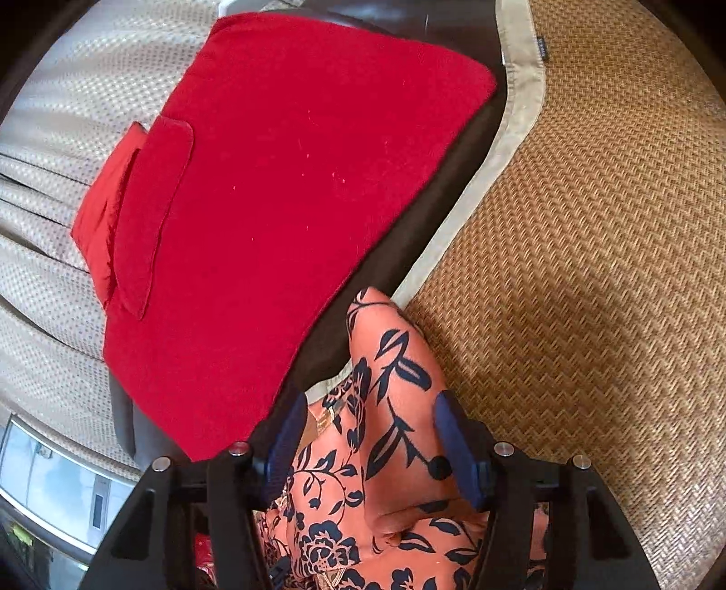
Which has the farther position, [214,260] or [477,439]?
[214,260]

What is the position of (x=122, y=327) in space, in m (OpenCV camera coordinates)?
(-0.549, 0.030, 0.463)

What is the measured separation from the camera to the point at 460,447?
0.081 metres

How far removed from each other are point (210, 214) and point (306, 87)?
23.0 centimetres

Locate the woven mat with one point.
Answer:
[590,272]

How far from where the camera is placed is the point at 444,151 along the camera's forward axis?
26.8 cm

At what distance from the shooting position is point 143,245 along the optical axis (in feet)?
1.277

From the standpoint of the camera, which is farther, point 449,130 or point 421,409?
point 449,130

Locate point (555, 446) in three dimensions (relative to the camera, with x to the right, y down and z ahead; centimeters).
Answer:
(9.8, 6.7, 10.4)

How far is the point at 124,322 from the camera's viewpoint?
0.456 meters

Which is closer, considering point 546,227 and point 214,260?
point 546,227

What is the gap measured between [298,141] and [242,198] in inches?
4.27

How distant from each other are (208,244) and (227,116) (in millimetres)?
209

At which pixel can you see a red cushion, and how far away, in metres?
(282, 181), 0.315 metres

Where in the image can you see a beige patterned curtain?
(68, 136)

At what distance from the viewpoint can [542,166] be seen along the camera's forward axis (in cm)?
16.6

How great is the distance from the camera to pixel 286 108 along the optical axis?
29.4 cm

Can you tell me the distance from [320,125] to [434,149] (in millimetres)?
147

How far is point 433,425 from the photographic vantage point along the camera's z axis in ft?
0.359

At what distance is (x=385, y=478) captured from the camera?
105 mm
